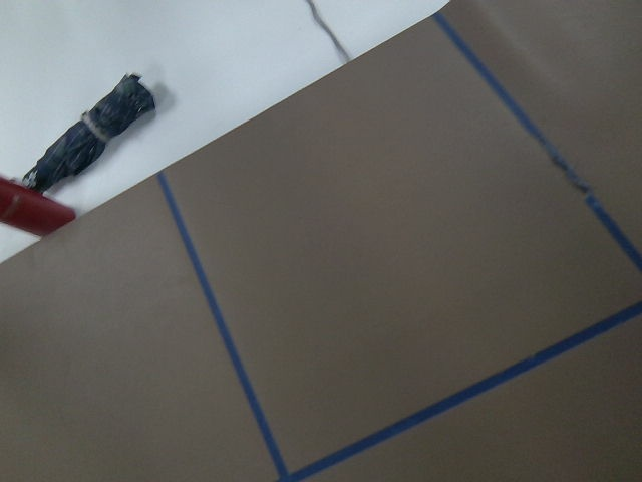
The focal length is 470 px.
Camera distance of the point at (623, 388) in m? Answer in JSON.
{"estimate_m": 0.410}
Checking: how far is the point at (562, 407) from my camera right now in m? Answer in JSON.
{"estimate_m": 0.417}
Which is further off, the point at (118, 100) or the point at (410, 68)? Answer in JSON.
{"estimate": "point at (118, 100)"}
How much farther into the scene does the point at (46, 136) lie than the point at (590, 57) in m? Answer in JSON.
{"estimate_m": 0.273}
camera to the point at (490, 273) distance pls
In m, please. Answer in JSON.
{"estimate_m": 0.465}
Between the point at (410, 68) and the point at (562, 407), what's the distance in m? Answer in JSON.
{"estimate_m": 0.391}
